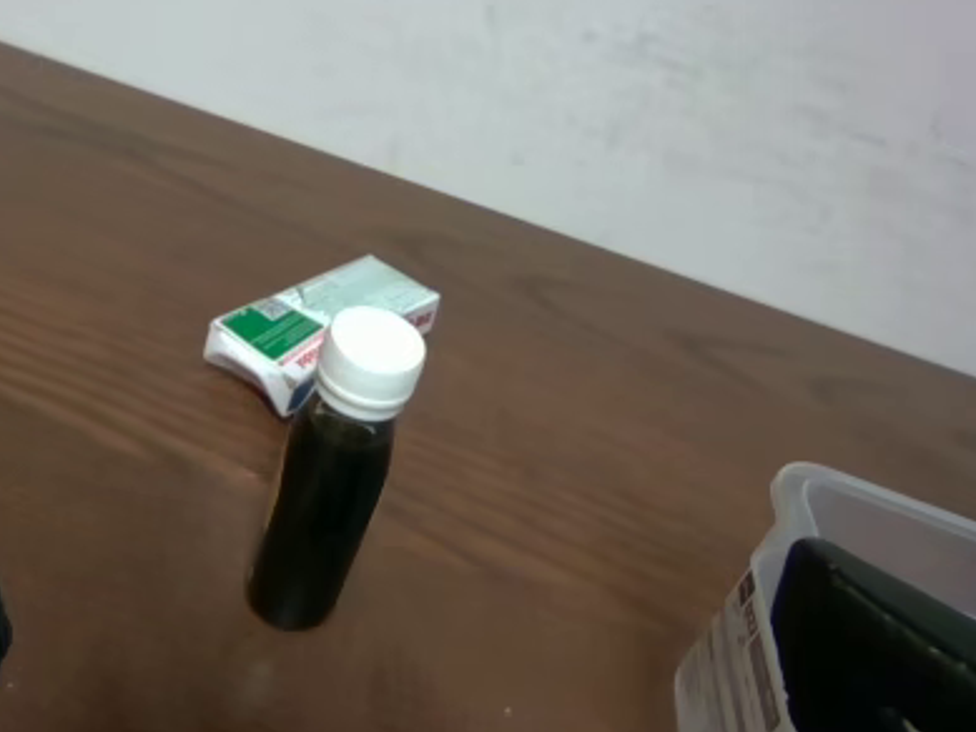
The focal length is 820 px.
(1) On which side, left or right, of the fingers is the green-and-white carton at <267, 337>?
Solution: left
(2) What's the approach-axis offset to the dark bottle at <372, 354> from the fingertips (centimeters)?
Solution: around 12.9 centimeters
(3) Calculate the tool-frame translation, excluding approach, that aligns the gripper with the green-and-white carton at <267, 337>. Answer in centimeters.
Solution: 4.5 centimeters left, 10.1 centimeters down
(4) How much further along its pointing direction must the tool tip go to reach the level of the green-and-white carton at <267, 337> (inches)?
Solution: around 9.6 inches
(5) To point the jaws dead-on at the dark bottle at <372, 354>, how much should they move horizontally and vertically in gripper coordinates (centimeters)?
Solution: 0.1 centimeters right, 4.4 centimeters down
